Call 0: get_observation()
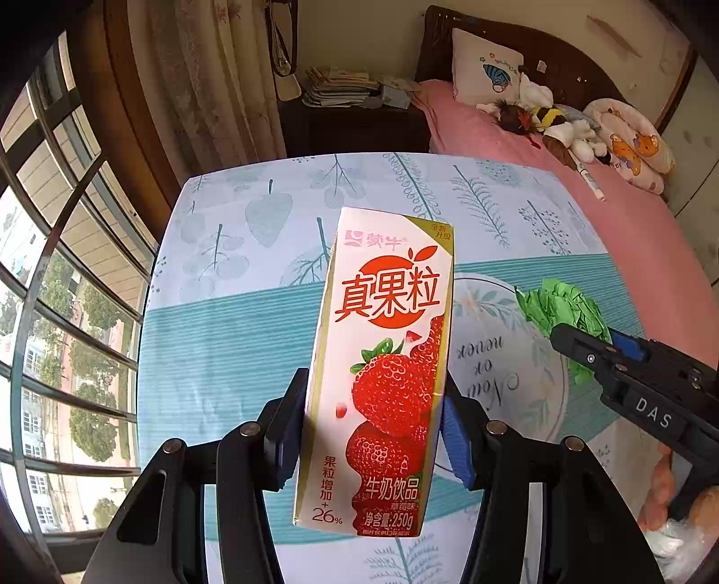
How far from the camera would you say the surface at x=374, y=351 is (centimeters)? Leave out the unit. 9.7
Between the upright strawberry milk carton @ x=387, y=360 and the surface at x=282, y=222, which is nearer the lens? upright strawberry milk carton @ x=387, y=360
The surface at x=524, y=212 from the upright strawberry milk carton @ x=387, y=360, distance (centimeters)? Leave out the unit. 35.8
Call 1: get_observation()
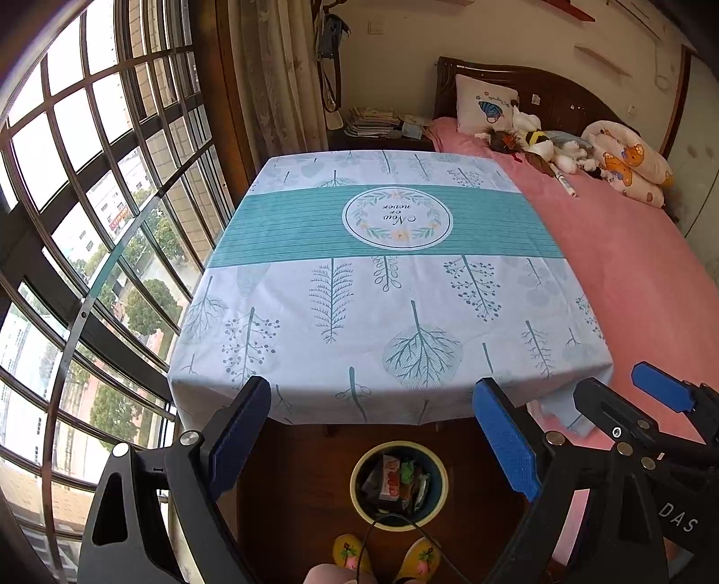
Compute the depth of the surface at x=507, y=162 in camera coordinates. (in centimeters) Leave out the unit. 96.4
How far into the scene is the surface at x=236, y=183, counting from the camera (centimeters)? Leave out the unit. 89.1
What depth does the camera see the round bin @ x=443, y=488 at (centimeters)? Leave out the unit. 55.5
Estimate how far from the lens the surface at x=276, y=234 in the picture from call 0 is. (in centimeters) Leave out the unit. 27.9
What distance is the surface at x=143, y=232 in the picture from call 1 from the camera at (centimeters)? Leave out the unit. 47.5
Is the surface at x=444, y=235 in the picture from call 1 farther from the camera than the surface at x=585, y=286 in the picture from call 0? Yes.
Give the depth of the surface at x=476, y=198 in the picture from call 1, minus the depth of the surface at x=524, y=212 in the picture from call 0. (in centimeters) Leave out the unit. 19.3
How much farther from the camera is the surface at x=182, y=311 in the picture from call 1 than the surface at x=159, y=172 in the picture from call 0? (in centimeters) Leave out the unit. 22.4
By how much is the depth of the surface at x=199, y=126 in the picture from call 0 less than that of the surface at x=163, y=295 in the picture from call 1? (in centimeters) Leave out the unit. 10.5
